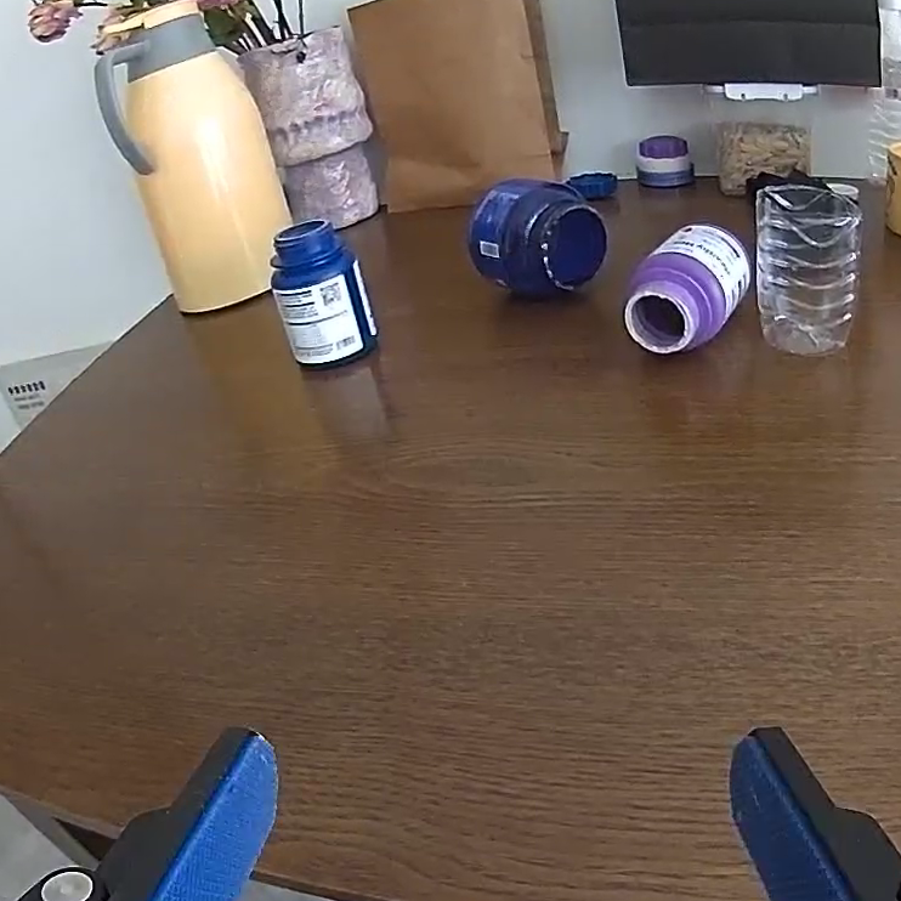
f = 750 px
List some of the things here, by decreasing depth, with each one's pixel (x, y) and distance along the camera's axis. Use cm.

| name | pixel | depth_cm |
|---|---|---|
| flower vase | [309, 96] | 68.9 |
| yellow thermos jug | [177, 108] | 54.3 |
| dark blue jar | [528, 237] | 48.7 |
| blue pill bottle | [322, 300] | 47.7 |
| purple bottle | [686, 289] | 40.8 |
| clear plastic bottle | [809, 264] | 38.3 |

